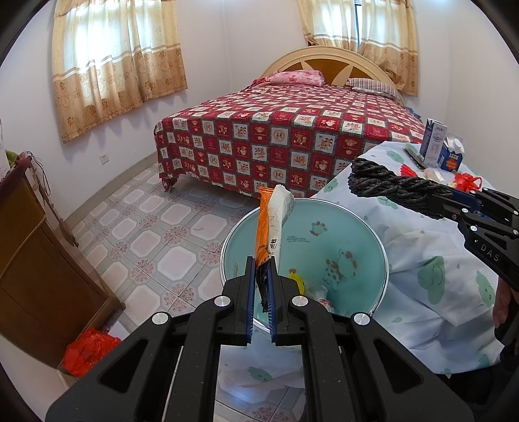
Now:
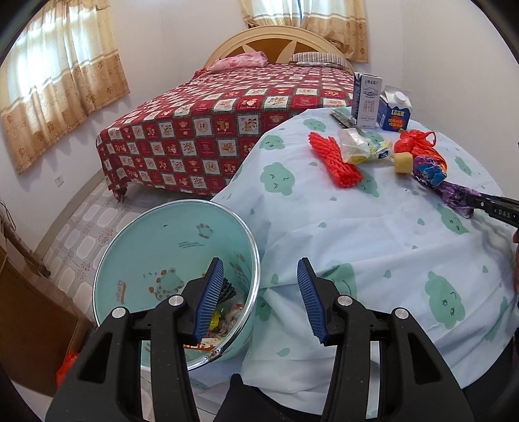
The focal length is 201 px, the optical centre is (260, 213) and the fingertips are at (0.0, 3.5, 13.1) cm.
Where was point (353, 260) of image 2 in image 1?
[442, 254]
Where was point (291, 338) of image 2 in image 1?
[399, 311]
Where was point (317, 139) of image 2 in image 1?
[409, 171]
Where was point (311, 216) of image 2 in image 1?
[414, 226]
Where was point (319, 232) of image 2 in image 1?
[422, 236]
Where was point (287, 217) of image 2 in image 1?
[399, 224]
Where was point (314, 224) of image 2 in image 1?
[417, 230]
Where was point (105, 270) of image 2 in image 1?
[231, 250]
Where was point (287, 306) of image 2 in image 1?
[396, 288]
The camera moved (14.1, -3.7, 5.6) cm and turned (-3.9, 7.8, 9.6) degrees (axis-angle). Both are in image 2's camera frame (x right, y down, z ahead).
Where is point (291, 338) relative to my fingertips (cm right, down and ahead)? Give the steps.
In image 1: (399, 311)
Lens distortion: too large to triangulate
Depth ≈ 16.2 cm
Right of the camera ≈ 3.0 cm
Down from the camera ≈ 11.9 cm
Offset = (right, down, depth) - fingertips = (3.0, 11.9, 16.2) - (0.0, 3.5, 13.1) = (3.0, 8.4, 3.1) cm
Between the fingers? no
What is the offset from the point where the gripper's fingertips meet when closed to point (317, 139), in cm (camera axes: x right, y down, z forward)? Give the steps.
In image 1: (409, 171)
Lens distortion: too large to triangulate
Depth ≈ 28.5 cm
Right of the camera ≈ 8.8 cm
Down from the camera ≈ -11.4 cm
Offset = (right, down, depth) - fingertips = (8.8, -11.4, 28.5) - (0.0, 3.5, 13.1) = (8.8, -14.9, 15.4) cm
Between the fingers? no
